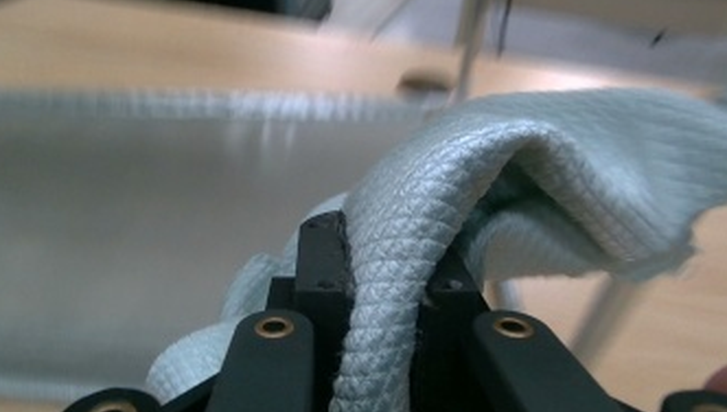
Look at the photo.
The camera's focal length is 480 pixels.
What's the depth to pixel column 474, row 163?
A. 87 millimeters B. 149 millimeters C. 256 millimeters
A. 87 millimeters
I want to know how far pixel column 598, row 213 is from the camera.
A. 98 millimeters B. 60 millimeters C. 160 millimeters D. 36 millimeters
A. 98 millimeters
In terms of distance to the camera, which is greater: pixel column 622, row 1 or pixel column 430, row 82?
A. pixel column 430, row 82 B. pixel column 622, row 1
B. pixel column 622, row 1
